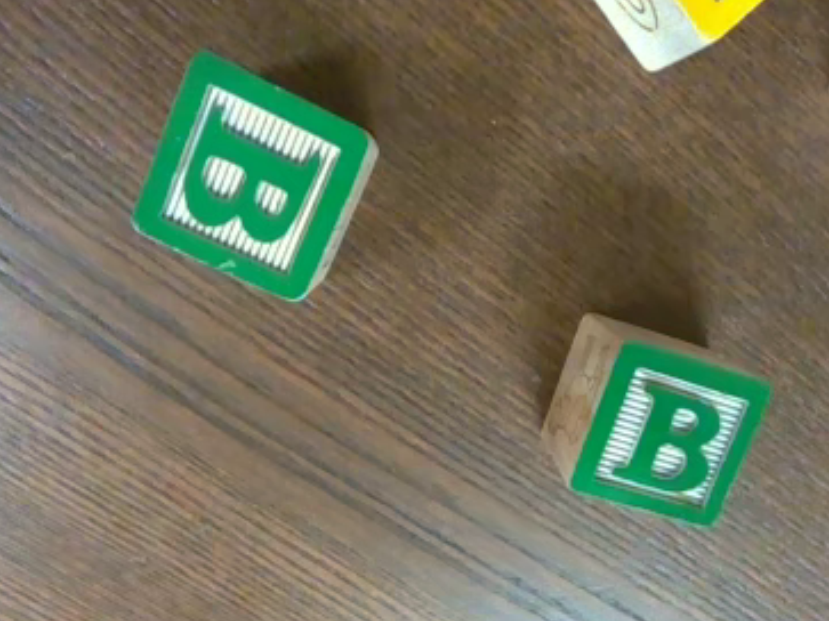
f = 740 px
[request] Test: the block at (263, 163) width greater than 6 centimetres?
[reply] No.
